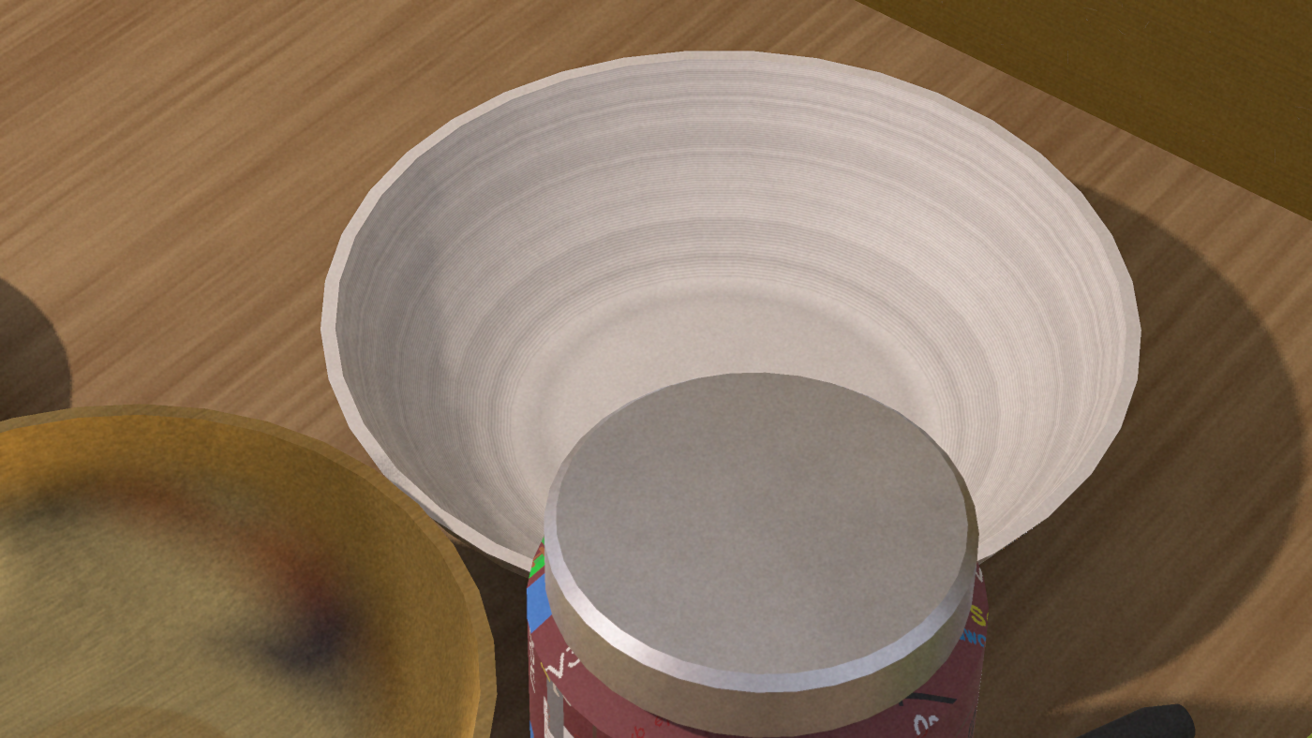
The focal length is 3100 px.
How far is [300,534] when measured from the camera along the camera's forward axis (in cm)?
60.8

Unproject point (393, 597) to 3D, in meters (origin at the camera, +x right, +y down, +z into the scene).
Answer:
(-0.051, 0.044, 0.596)

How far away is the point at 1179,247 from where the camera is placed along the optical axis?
27.99 inches

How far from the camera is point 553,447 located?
2.156 feet

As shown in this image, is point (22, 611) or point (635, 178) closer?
point (22, 611)

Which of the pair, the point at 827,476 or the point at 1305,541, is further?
the point at 1305,541

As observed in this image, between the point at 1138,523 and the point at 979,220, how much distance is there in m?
0.078

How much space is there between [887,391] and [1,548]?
0.628 feet

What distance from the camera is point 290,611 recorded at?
609 millimetres

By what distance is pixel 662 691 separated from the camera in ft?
1.593

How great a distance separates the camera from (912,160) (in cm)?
69.1

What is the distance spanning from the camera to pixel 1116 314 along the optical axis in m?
0.641

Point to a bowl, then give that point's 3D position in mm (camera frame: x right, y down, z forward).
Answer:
(722,267), at (15, -23, 696)

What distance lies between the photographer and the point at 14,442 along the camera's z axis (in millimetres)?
605

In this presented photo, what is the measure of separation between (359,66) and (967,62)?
0.149 m

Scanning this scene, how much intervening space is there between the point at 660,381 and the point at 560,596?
0.180 meters

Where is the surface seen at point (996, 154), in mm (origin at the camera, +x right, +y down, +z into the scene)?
(75, -47, 679)

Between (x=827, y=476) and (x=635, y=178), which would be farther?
(x=635, y=178)
